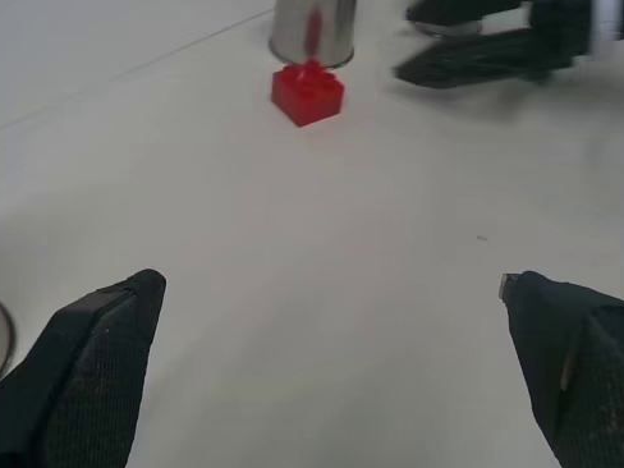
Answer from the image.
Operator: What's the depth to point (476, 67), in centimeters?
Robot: Estimated at 28.6 cm.
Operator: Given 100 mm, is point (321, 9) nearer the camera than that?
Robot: no
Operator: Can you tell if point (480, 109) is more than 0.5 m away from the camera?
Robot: no
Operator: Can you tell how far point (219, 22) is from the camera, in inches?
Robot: 14.9 in, roughly.
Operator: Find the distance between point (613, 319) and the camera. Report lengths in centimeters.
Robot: 7.3 cm or so.
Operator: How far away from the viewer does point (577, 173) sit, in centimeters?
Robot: Roughly 30.5 cm from the viewpoint.
